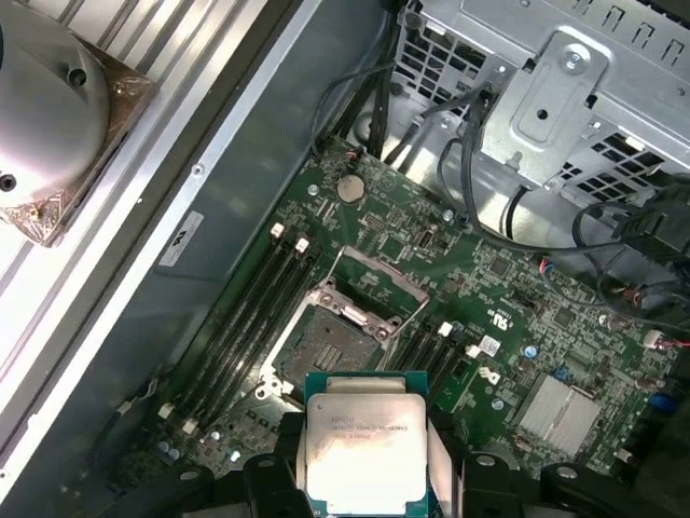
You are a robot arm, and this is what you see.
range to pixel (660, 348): 12.0 in
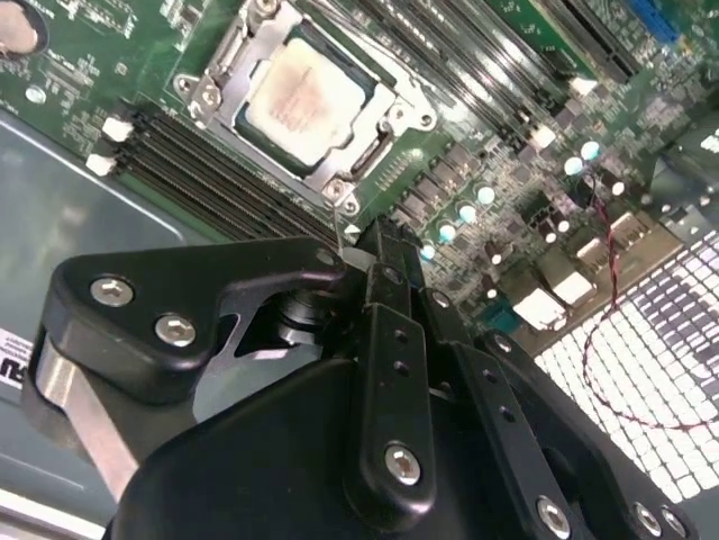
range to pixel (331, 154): 8.1 in
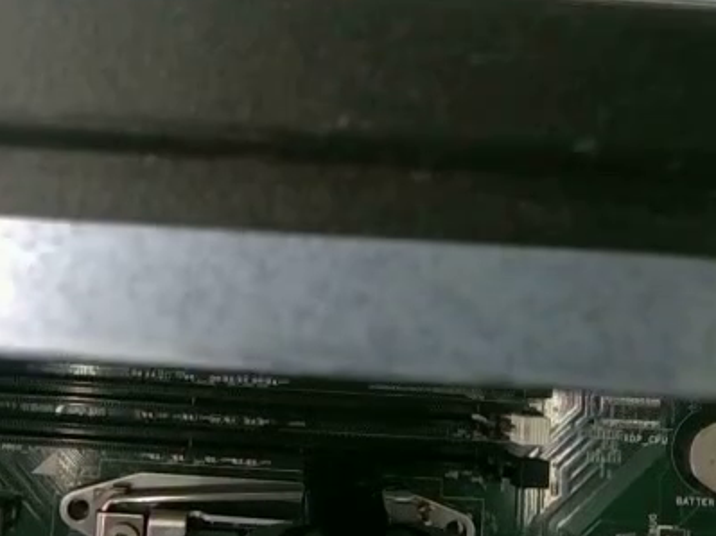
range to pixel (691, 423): 7.5 in
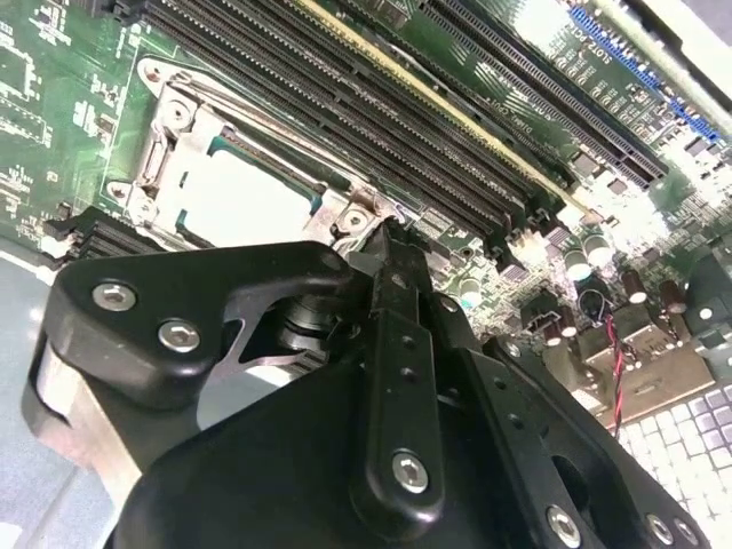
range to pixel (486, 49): 4.7 in
